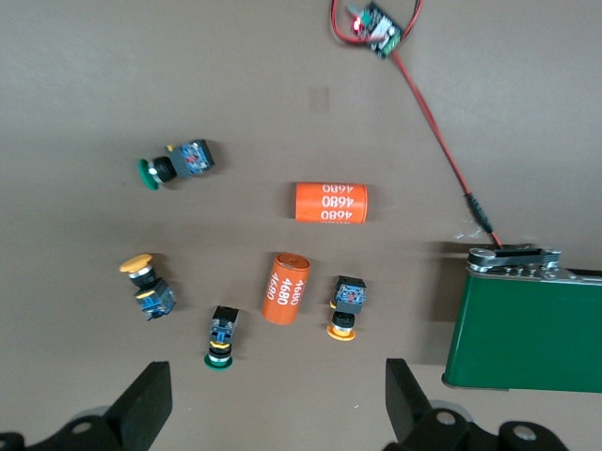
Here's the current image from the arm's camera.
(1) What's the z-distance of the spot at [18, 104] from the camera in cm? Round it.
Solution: 41 centimeters
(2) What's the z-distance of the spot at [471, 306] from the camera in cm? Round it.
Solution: 42 centimeters
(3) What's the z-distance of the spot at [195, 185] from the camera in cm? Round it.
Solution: 44 centimeters
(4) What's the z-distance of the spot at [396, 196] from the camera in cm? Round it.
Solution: 45 centimeters
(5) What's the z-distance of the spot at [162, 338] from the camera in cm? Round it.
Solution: 51 centimeters
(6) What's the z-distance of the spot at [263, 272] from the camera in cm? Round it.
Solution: 48 centimeters
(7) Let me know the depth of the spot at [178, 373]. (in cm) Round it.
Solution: 52 centimeters
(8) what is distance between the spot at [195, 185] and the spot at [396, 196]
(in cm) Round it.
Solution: 25 centimeters
